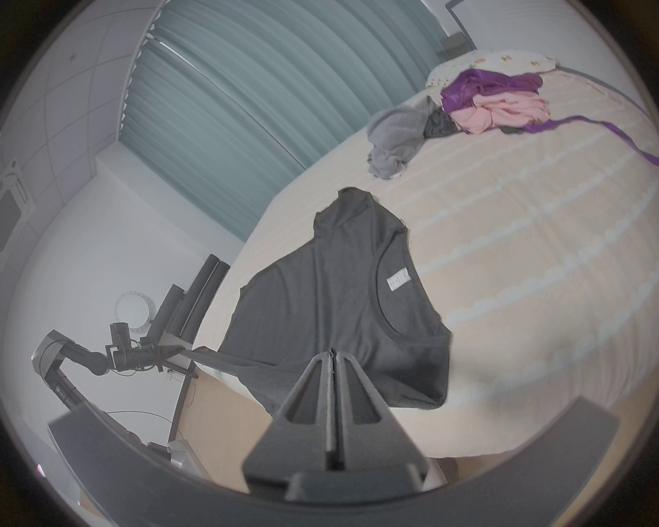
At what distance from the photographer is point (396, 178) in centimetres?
37.8

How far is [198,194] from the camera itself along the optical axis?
6.612 ft

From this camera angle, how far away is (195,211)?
217.4 cm

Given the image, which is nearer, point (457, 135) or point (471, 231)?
point (471, 231)

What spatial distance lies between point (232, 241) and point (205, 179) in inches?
40.33

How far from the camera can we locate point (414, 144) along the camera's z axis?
1.255 feet

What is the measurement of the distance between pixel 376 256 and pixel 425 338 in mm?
151

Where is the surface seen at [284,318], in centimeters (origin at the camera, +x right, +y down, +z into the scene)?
(-9.3, 11.6, 35.6)

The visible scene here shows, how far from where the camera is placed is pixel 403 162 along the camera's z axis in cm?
39.1

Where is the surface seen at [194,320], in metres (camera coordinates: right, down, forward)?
(-1.671, 0.715, 1.829)

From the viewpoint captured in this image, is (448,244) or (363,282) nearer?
(448,244)

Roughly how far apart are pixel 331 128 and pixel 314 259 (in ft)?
4.813

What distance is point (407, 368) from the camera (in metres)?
0.156

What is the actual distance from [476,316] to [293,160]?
1855mm

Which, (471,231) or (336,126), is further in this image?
(336,126)

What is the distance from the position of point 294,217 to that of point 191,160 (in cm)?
202.3

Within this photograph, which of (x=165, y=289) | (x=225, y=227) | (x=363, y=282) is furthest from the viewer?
(x=225, y=227)

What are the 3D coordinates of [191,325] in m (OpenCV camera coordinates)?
(-1.692, 0.761, 1.793)

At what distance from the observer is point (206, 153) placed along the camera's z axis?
60.98 inches

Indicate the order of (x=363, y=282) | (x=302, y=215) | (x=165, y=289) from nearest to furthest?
(x=363, y=282), (x=302, y=215), (x=165, y=289)

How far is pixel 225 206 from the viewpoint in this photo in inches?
84.27

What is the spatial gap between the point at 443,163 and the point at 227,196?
94.34 inches

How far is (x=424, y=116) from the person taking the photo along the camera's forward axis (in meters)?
0.355
